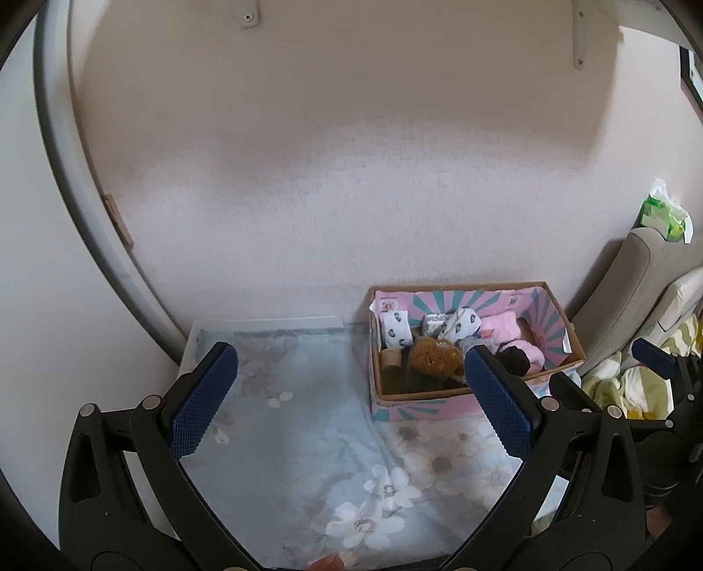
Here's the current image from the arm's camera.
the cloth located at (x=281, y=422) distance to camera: 387 mm
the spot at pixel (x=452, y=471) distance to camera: 302 mm
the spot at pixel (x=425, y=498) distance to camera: 276 mm
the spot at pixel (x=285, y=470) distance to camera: 330 mm
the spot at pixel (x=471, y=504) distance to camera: 259 mm
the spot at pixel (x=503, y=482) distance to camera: 274 mm
